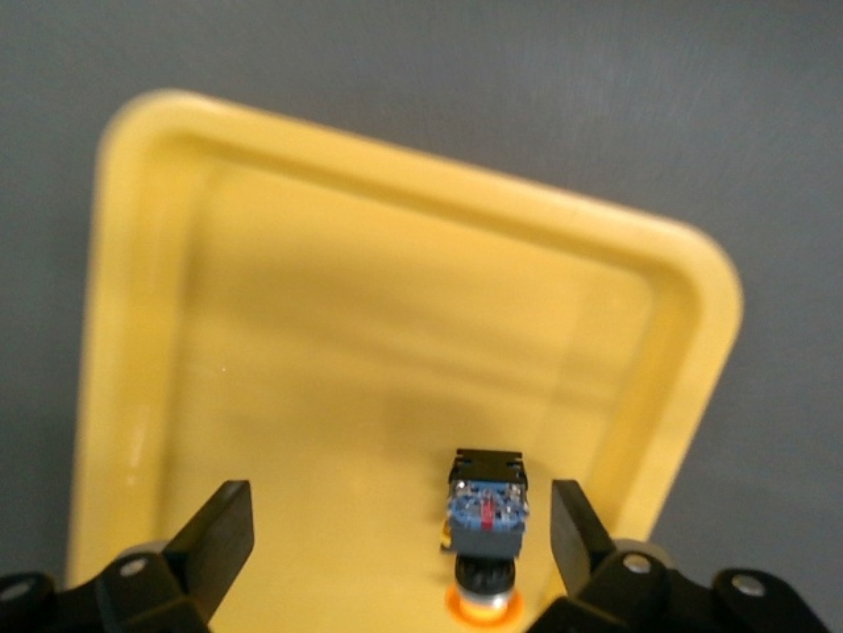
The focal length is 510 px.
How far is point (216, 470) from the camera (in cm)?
27.3
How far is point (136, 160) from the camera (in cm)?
20.9
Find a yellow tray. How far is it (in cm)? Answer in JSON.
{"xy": [331, 343], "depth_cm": 24.8}
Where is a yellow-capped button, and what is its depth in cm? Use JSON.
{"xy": [488, 521], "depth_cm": 22.6}
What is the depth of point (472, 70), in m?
0.213
